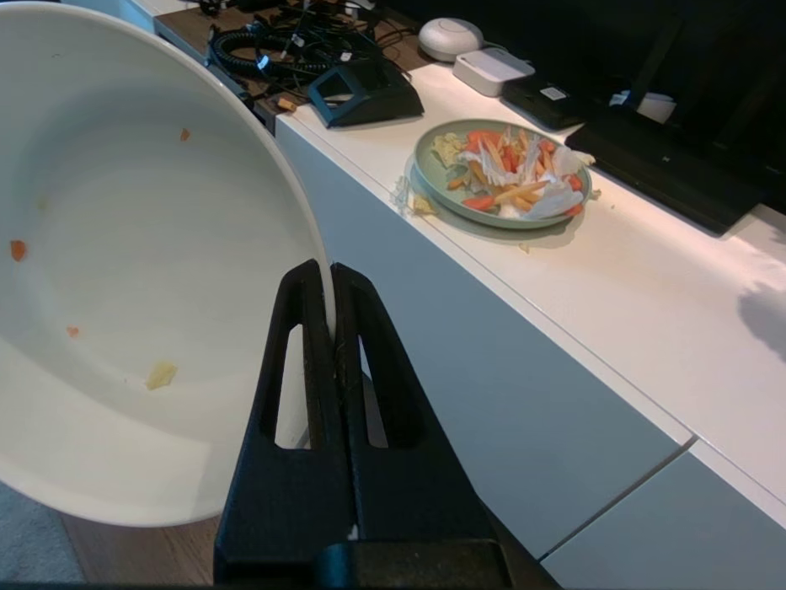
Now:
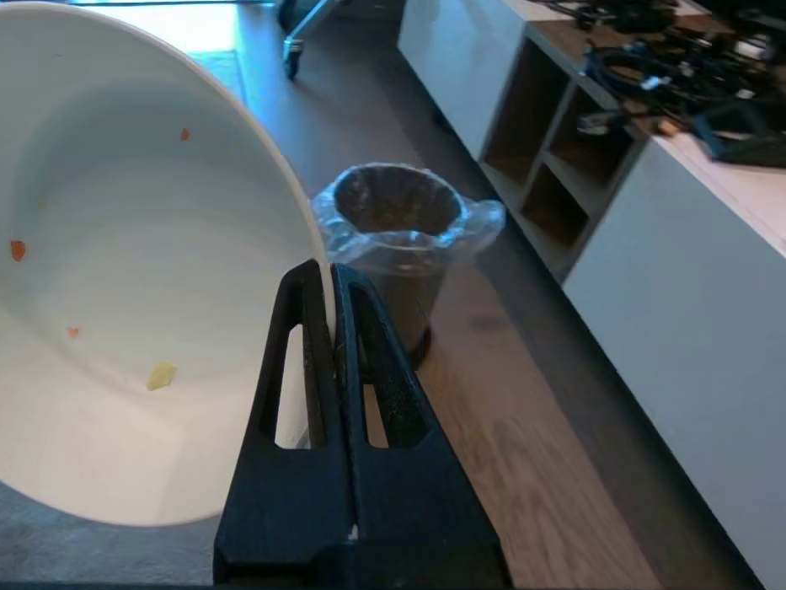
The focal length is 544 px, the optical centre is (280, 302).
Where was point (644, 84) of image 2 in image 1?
[259, 64]
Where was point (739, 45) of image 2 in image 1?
[346, 6]
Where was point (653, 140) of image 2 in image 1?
[278, 118]
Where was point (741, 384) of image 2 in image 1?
[408, 329]
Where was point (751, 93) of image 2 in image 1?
[350, 55]
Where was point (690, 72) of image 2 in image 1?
[302, 43]
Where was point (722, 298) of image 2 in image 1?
[370, 256]
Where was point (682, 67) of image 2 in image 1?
[295, 39]
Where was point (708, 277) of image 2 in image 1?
[355, 239]
